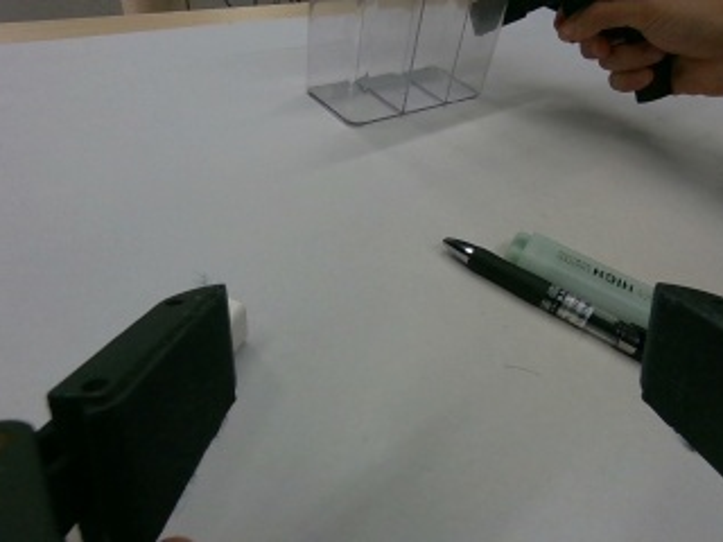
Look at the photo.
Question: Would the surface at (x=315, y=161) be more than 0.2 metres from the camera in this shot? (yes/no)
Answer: yes

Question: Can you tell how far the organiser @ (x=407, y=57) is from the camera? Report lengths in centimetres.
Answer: 30.5 centimetres

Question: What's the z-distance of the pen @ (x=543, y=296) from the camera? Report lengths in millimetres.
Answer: 214 millimetres

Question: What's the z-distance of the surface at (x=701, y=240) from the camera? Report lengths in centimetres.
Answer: 27.3 centimetres

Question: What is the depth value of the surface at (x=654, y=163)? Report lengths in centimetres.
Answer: 33.5 centimetres

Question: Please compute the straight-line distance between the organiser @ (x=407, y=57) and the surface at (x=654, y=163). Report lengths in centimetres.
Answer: 19.1 centimetres

